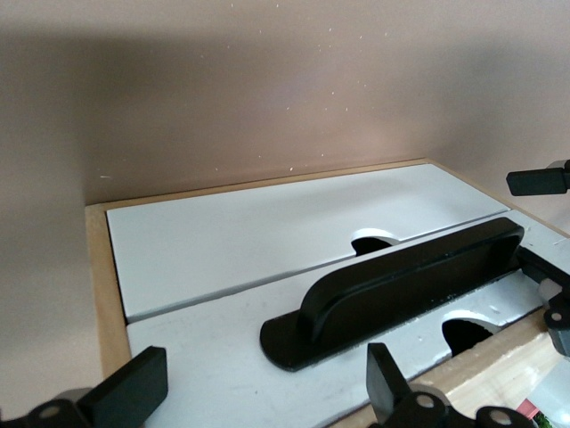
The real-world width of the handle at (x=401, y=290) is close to 42 mm.
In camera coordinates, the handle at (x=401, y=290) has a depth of 198 mm.
